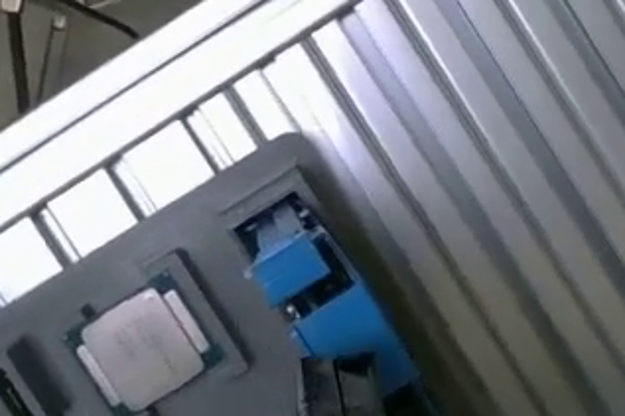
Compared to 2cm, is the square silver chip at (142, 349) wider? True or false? true
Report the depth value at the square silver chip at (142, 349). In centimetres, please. 31.9
